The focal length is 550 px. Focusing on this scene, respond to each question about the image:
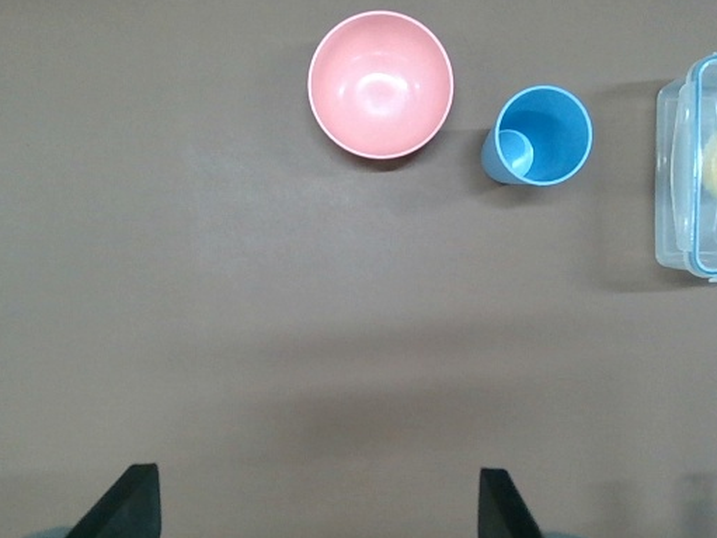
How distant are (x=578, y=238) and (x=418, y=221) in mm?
170

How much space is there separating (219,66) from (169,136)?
3.48 inches

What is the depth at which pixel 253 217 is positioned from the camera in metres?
0.563

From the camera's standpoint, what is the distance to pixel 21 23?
1.813 feet

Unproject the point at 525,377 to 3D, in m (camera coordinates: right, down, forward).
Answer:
(0.178, 0.115, 0.573)

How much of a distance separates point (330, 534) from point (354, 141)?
0.412 metres

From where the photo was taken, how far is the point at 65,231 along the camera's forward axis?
0.559 m

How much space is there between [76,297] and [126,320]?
0.058m

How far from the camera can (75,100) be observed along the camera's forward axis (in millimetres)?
556

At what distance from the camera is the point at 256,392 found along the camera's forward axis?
1.863 ft

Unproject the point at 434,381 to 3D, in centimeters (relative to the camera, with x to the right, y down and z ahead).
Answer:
(8.0, 11.9, 57.1)

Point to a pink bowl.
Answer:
(382,84)

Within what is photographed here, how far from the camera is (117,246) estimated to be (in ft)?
1.840

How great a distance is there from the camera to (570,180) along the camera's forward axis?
0.568m

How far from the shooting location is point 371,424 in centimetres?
57.1
